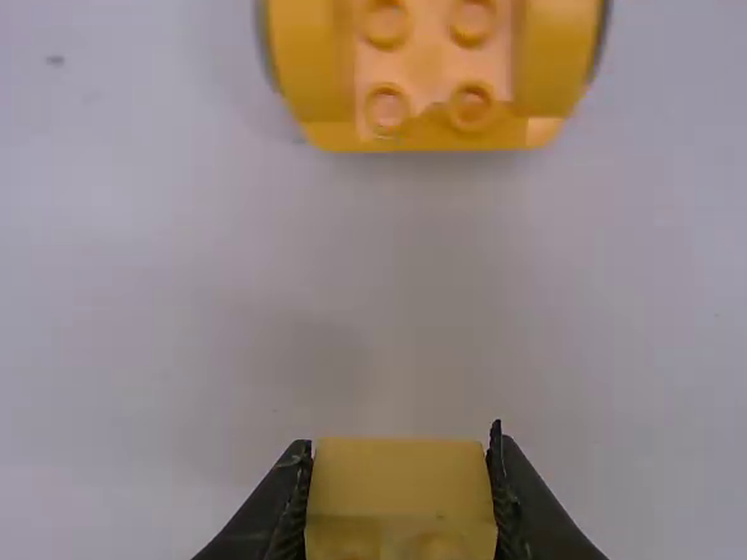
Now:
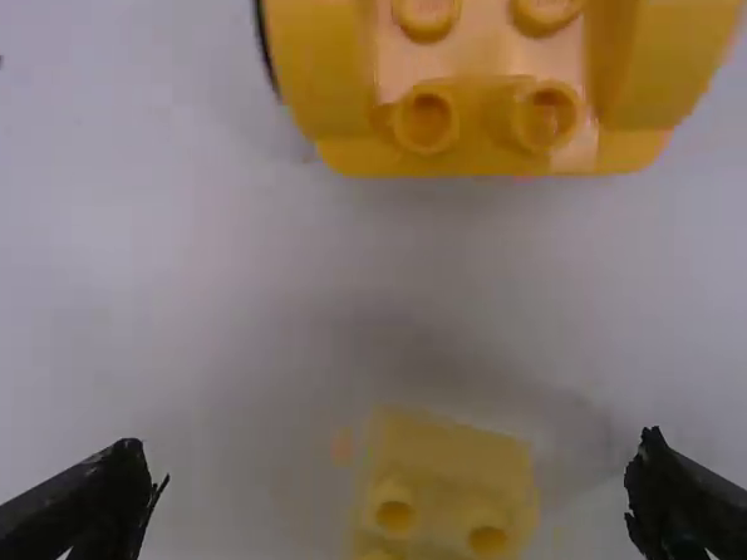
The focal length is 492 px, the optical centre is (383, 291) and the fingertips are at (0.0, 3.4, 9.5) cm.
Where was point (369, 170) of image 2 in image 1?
[346, 147]
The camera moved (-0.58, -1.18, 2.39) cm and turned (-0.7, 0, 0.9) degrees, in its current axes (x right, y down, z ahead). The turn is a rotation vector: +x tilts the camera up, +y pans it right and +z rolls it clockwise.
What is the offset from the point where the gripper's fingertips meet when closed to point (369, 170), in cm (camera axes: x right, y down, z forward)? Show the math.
Same point in image 1: (346, 147)
Lens distortion: small
Corrected for the turn = (346, 147) rotated by (0.7, 0, -0.9) degrees = (344, 141)
Parallax in y = 141 − 170 = -29 px
Pixels from centre = 141 − 291 = -150 px
Depth = (focal length × move down − pixels from centre × move ahead) ÷ parallax = (492 × (-1.18) − (-150) × 2.39) ÷ (-29) = (-580.56 − (-358.5)) ÷ (-29) = -222.06 ÷ (-29) = 7.7 cm
Right of the camera = (x − centre x) × depth ÷ focal length = (369 − 383) × 7.7 ÷ 492 = -0.2 cm
Down from the camera = (y − centre y) × depth ÷ focal length = (170 − 291) × 7.7 ÷ 492 = -1.9 cm
From the fingertips = (right, down, depth) − fingertips = (-0.2, -1.9, 7.7) − (0.0, 3.4, 9.5) = (-0.2, -5.3, -1.8) cm
Would closing now pinch that exact spot? no
